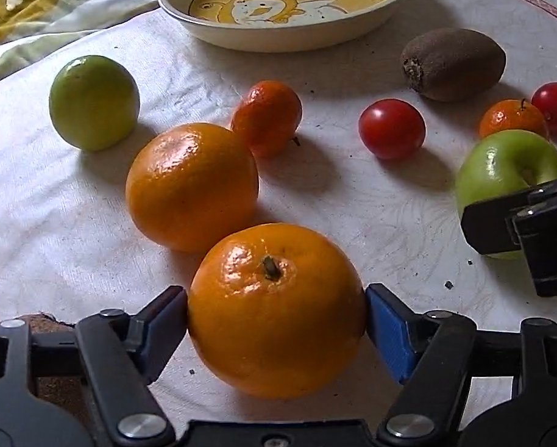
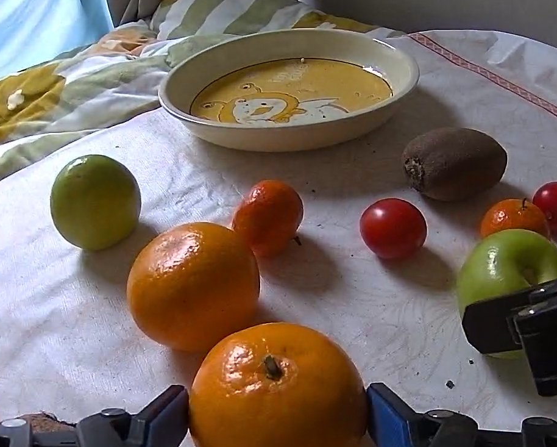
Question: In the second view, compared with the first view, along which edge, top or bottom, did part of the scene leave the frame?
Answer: Bottom.

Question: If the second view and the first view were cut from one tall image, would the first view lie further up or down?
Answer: Down.

